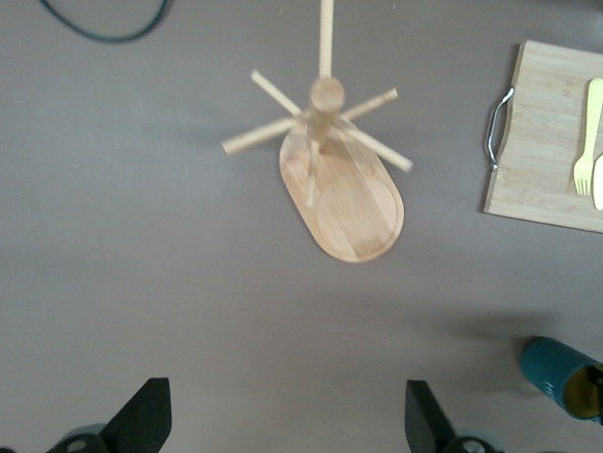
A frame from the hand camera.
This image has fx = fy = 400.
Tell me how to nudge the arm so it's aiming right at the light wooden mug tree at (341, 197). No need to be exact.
5 cm to the right; 10 cm up
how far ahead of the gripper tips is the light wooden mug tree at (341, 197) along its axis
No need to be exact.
42 cm
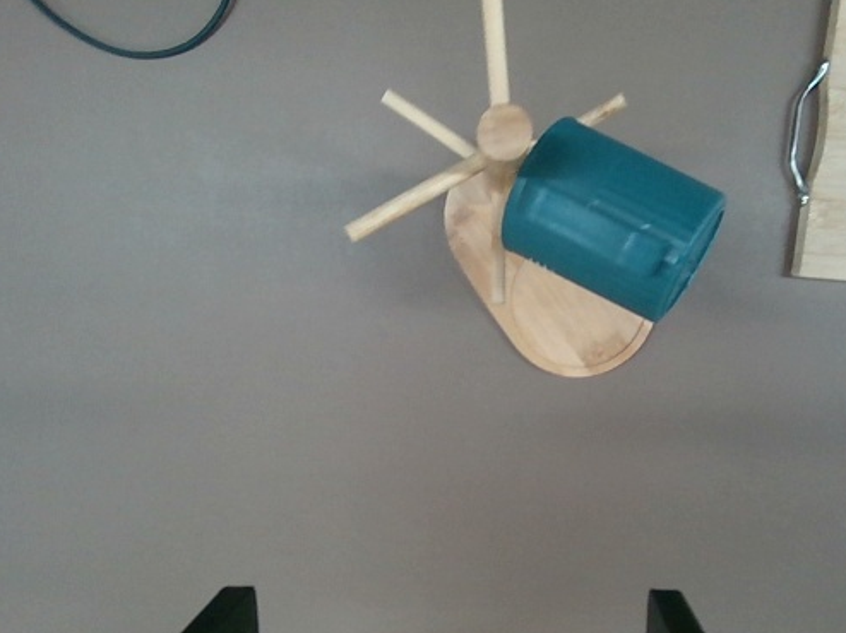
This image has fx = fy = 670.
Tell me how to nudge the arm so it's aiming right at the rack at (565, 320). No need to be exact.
7 cm to the right; 8 cm up
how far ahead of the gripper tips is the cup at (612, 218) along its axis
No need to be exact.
17 cm
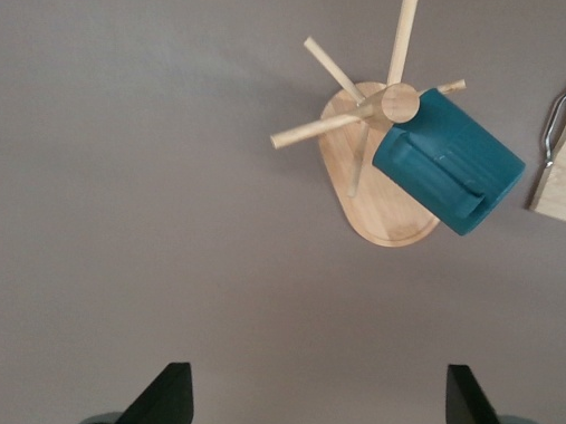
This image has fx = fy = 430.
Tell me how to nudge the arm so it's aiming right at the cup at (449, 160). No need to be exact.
8 cm to the right; 10 cm up
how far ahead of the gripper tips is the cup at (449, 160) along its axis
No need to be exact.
16 cm
